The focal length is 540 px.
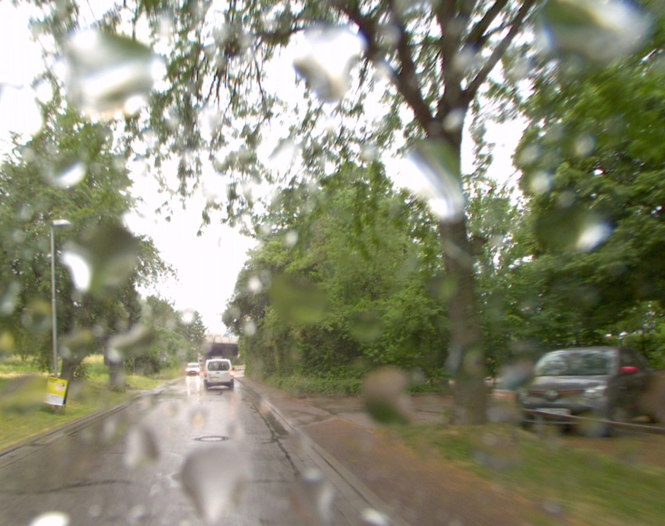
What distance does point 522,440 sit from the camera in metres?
8.46

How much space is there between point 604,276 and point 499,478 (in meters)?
17.0

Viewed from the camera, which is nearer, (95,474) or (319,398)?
(95,474)

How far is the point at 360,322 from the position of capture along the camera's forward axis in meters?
22.2

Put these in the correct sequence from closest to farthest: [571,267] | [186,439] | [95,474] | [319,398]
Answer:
[95,474] → [186,439] → [319,398] → [571,267]

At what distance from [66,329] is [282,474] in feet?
70.3

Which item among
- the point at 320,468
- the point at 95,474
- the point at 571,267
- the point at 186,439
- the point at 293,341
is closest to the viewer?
the point at 95,474

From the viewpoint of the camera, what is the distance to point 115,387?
27.6 m

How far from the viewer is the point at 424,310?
2070 centimetres

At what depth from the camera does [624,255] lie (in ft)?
71.7

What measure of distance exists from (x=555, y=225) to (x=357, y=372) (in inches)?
374

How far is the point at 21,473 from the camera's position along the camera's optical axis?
6875mm

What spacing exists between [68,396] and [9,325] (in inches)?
276

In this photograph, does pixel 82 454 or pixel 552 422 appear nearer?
pixel 82 454

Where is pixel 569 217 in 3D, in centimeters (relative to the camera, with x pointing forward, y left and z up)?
(2433, -870, 148)

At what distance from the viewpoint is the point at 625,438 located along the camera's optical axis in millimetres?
9594

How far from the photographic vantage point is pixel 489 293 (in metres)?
22.6

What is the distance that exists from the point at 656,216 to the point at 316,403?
13.6 m

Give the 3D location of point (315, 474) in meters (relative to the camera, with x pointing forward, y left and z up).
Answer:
(7.05, 0.24, -2.77)

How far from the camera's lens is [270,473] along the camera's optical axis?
22.9 feet

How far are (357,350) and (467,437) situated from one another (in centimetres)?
1381

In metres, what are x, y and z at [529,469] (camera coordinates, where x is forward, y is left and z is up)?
(6.85, -2.26, -2.44)

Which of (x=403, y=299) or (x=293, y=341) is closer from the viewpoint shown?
(x=403, y=299)
